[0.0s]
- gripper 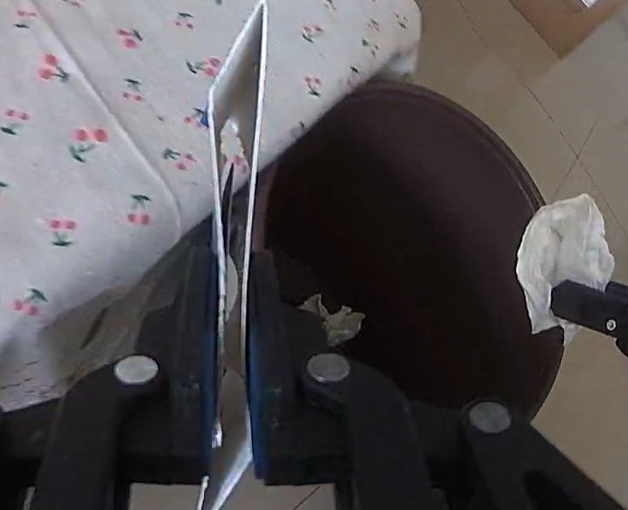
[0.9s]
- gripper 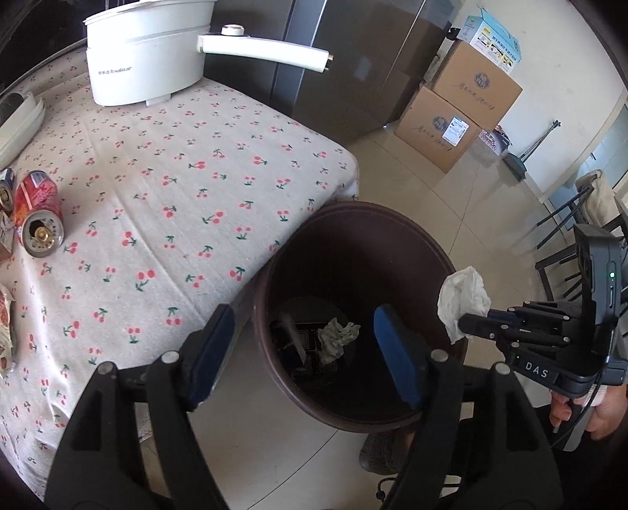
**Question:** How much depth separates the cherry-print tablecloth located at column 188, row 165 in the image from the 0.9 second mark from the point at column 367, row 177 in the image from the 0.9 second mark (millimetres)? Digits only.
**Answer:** 544

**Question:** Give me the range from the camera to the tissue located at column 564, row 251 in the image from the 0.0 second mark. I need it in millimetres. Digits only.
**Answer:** 239

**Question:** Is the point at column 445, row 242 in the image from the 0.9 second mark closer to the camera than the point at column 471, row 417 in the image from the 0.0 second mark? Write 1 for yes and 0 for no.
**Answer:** 0

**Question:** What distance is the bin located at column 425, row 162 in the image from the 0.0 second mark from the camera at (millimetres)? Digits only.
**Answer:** 417

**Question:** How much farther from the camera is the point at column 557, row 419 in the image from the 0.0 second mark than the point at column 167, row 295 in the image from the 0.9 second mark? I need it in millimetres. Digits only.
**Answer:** 601

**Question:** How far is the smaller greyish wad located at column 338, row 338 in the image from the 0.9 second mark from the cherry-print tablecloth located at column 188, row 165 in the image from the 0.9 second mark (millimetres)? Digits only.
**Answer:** 380

